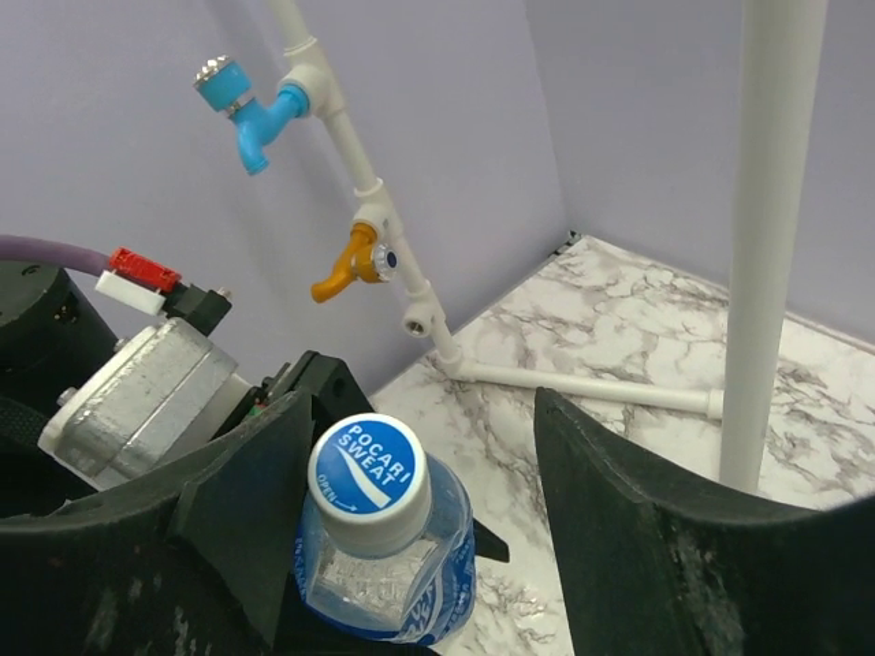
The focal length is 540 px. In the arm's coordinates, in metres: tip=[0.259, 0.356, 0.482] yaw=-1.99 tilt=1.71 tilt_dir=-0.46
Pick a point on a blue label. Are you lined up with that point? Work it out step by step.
Blue label: at (365, 463)
Spot straight below the gripper: (471, 506)
Error right in the picture ≈ -0.011 m
Error up in the picture ≈ -0.022 m (as if seen from straight overhead; perspective puts the point's pixel above the landing spot)
Picture right, in the arm's axes = (cos(yaw), sin(yaw)) = (cos(-1.99), sin(-1.99)) = (-0.407, -0.913)
Picture up, in the arm's axes = (-sin(yaw), cos(yaw)) = (0.913, -0.407)
Move = error right × picture right + error up × picture up = -0.011 × (-0.407, -0.913) + (-0.022) × (0.913, -0.407) = (-0.016, 0.019) m
Target = tip + move = (0.259, 0.356) + (-0.016, 0.019) = (0.243, 0.375) m
Length of the move = √((-0.016)² + 0.019²) = 0.025 m
Lined up (within 0.02 m)? 0.025 ≥ 0.02, so no
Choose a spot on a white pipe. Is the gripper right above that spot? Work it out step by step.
White pipe: at (782, 28)
Spot straight below the gripper: (471, 506)
Error right in the picture ≈ 0.135 m
Error up in the picture ≈ 0.100 m
Picture right, in the arm's axes = (cos(yaw), sin(yaw)) = (cos(-1.99), sin(-1.99)) = (-0.407, -0.913)
Picture up, in the arm's axes = (-sin(yaw), cos(yaw)) = (0.913, -0.407)
Move = error right × picture right + error up × picture up = 0.135 × (-0.407, -0.913) + 0.100 × (0.913, -0.407) = (0.036, -0.164) m
Target = tip + move = (0.259, 0.356) + (0.036, -0.164) = (0.295, 0.192) m
Length of the move = √(0.036² + (-0.164)²) = 0.168 m
Lined up (within 0.02 m)? 0.168 ≥ 0.02, so no
